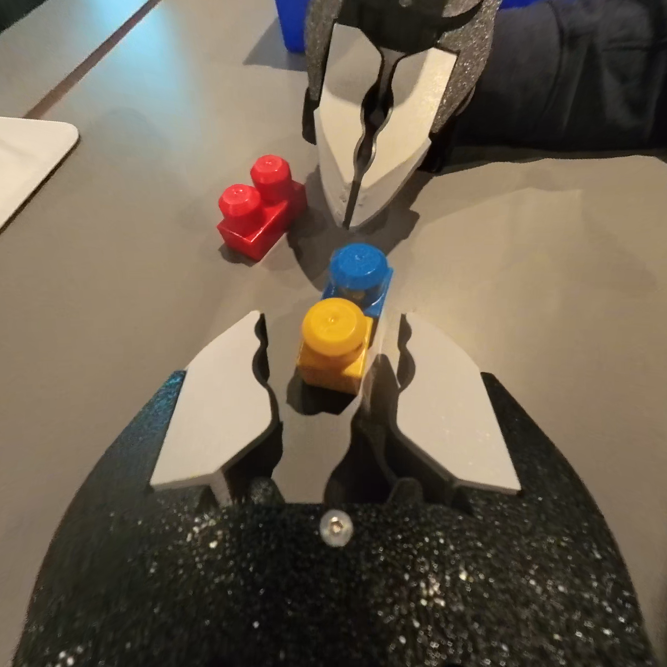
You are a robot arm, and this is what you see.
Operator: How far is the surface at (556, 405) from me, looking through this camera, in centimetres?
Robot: 15.3 centimetres
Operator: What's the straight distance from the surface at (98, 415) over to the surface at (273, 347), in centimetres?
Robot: 10.5 centimetres
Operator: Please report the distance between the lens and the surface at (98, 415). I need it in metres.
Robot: 0.160 metres
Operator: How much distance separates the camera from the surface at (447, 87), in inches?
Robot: 5.4 inches
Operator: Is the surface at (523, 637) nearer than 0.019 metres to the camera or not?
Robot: no
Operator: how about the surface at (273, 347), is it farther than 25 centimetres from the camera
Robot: no
